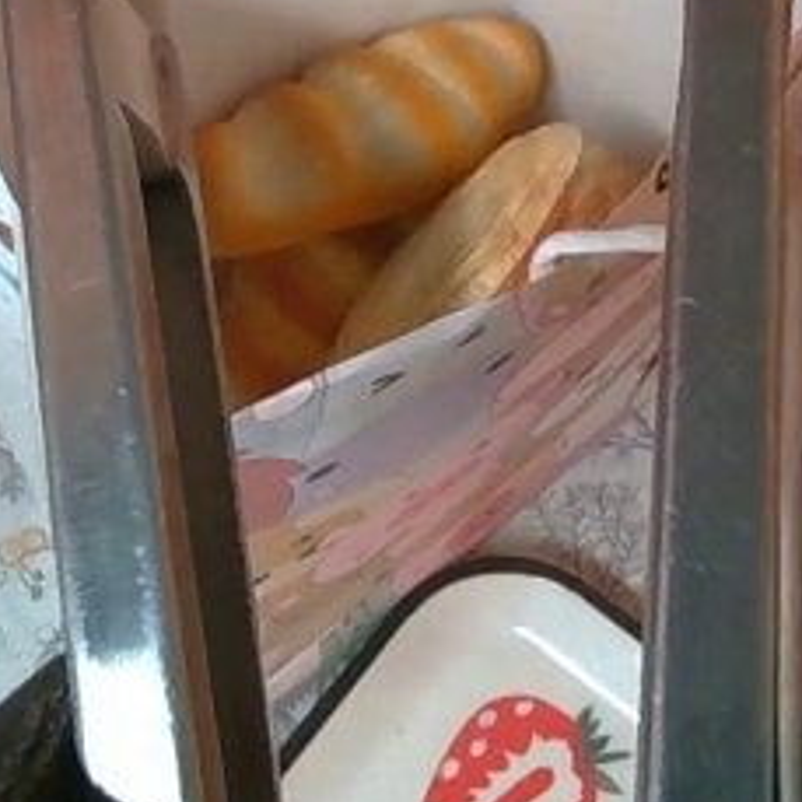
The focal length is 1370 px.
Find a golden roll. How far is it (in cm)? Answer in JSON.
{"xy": [355, 145], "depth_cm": 37.3}
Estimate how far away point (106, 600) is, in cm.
7.9
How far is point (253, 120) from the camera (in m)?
0.379
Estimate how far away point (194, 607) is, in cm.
8.0
